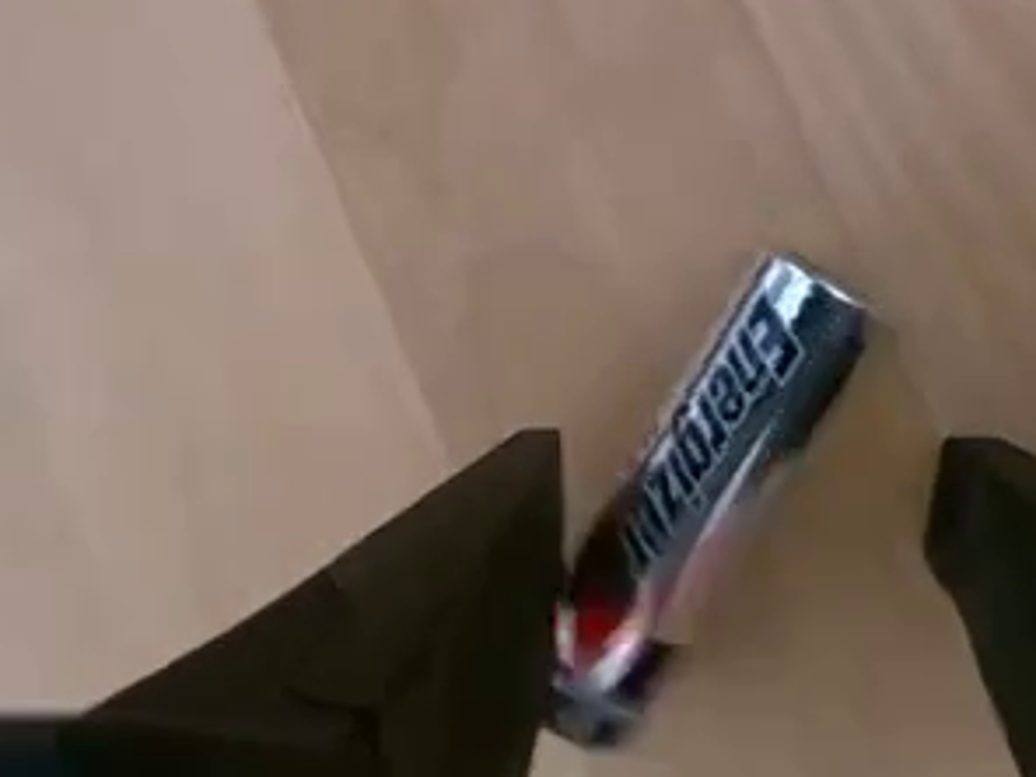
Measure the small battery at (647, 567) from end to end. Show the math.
Actual span ≈ 5.1 cm
Endpoints: (550, 727), (824, 280)
Span in the image = √((824 − 550)² + (727 − 280)²) = 524 px
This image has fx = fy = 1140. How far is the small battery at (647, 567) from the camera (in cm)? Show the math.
Depth = focal length × actual span / span in the image = 1140 × 5.1 / 524 = 11.1 cm
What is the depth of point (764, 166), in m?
0.110
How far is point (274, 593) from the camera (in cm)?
12.3
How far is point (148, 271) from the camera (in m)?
0.126
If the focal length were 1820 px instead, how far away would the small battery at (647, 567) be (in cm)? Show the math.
Depth = focal length × actual span / span in the image = 1820 × 5.1 / 524 = 17.7 cm
